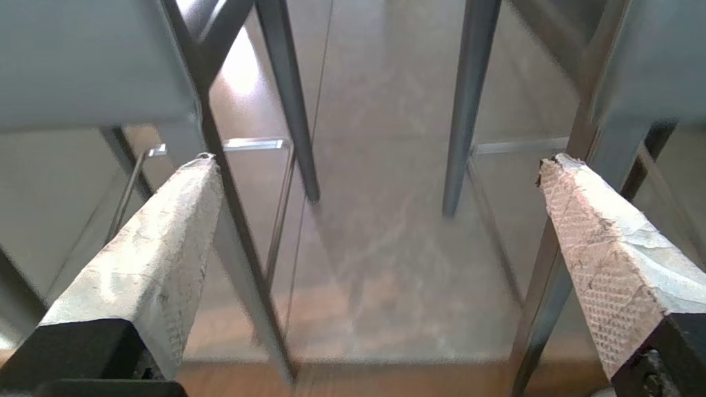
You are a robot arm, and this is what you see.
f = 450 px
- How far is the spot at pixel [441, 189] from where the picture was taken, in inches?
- Its depth is about 39.9 in.
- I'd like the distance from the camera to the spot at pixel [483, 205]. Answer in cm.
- Somewhere near 95.0 cm.
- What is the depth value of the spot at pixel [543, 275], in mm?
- Depth: 476 mm.
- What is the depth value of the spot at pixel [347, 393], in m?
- It's 0.708 m away.
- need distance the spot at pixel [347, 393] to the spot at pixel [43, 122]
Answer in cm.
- 56.9 cm or so.
